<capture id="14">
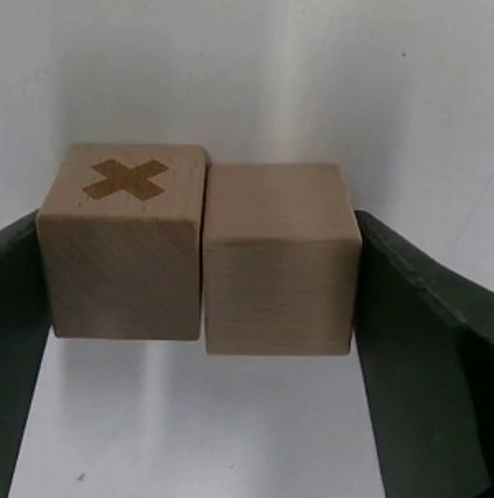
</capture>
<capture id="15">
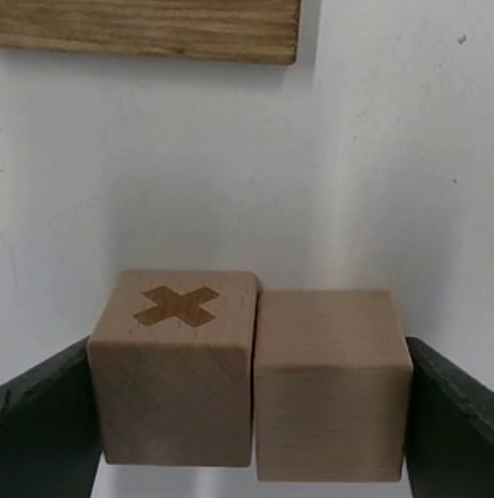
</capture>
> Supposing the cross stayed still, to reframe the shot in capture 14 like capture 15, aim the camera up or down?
up
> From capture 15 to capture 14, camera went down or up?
down
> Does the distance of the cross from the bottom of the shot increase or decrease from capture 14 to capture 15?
decrease
